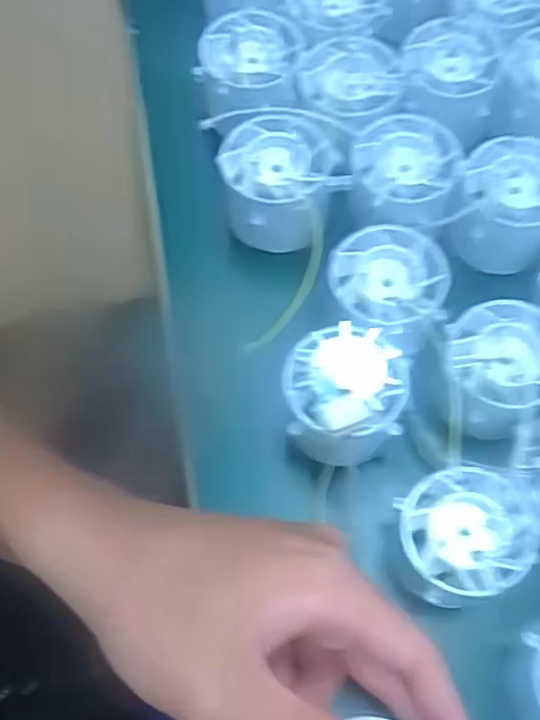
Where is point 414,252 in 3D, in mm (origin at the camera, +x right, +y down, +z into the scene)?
(63, -43, 286)

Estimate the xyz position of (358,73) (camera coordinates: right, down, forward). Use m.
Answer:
(0.043, -0.130, 0.333)

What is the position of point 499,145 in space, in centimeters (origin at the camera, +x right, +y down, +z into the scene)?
(10.5, -9.3, 31.0)

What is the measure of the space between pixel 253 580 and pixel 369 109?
0.754ft

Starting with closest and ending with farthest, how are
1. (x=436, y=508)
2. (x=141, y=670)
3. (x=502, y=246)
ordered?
(x=141, y=670) < (x=436, y=508) < (x=502, y=246)

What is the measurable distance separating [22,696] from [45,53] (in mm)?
366

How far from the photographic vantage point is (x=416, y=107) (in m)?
0.325

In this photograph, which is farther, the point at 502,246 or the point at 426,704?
the point at 502,246

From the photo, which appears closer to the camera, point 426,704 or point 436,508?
point 426,704

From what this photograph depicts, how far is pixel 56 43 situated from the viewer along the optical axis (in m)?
0.406

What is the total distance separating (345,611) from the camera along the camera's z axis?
0.188 meters

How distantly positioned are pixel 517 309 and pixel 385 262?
59mm

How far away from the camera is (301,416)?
0.839ft

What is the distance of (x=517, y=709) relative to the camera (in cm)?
22.6

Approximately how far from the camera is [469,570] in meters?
0.229

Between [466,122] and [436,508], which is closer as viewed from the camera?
[436,508]

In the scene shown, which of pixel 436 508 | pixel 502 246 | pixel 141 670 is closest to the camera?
pixel 141 670

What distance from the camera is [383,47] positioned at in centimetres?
33.9

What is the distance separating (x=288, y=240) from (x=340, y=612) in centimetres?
18.6

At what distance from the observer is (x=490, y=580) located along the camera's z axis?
0.226m

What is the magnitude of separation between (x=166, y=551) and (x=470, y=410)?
13.7 cm

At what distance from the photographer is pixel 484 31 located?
34.3cm

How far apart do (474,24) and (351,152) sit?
0.098 meters
